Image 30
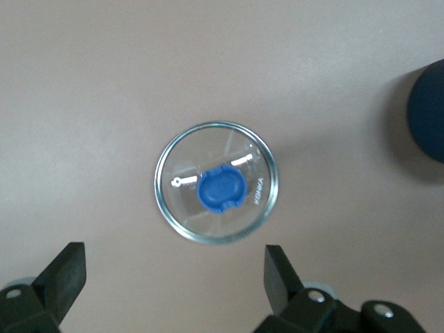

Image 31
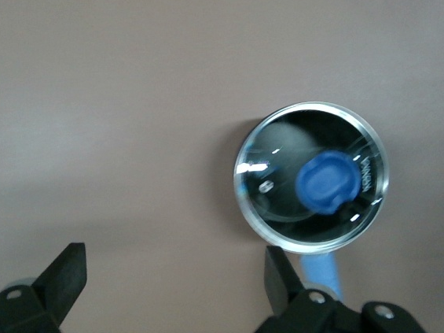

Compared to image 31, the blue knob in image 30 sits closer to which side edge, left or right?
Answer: Left.
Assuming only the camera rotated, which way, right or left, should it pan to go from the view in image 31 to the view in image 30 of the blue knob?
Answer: Right.
